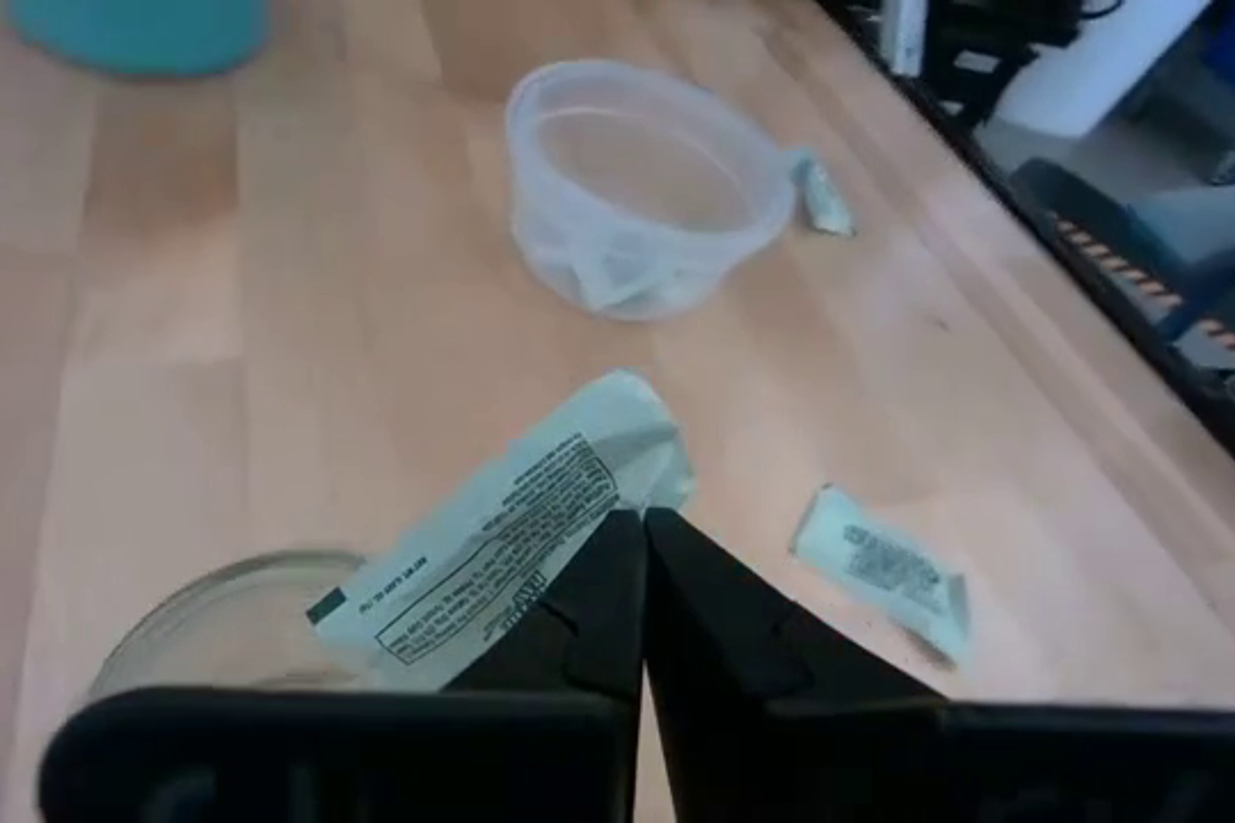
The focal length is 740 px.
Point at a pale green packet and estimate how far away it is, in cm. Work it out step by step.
Location: (858, 549)
Edges: (805, 515), (968, 625)
Span in pixels = √((968 − 805)² + (625 − 515)²) = 197 px
Actual span ≈ 6.2 cm
Depth = focal length × actual span ÷ span in pixels = 740 × 6.2 ÷ 197 = 23.3 cm
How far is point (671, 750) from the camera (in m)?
0.084
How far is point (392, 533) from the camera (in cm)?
20.4
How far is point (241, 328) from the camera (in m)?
0.232
